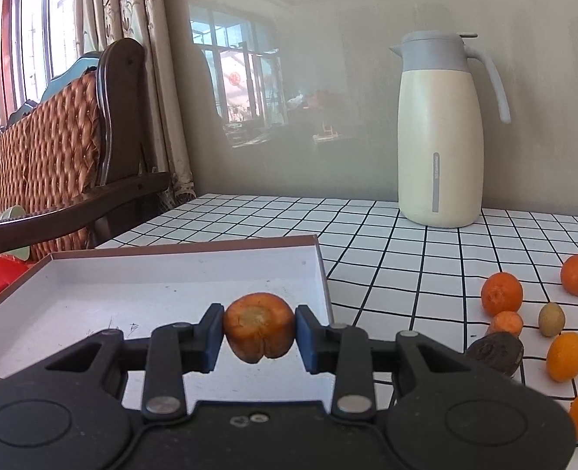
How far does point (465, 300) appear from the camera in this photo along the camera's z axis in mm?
264

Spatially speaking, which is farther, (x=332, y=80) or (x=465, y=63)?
(x=332, y=80)

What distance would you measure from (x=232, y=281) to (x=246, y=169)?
1.325 ft

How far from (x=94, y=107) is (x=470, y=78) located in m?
0.70

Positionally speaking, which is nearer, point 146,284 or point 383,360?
point 383,360

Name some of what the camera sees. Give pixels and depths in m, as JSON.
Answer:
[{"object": "round orange fruit", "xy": [259, 327], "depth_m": 0.119}]

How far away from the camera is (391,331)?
0.24 meters

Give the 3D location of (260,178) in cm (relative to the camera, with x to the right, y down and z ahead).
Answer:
(-5.9, -11.8, 67.8)

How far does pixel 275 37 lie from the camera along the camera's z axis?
55.0 cm

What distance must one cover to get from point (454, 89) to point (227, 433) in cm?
43.7

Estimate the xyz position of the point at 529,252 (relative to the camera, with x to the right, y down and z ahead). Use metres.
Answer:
(0.299, 0.021, 0.321)

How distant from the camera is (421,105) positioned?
377 mm

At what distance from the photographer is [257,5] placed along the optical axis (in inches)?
21.02

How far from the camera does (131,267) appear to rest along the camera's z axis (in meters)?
0.33

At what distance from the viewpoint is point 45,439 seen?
0.117 feet

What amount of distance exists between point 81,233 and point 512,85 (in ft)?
2.88

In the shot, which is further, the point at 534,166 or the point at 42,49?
the point at 42,49

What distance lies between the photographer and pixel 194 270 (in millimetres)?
328
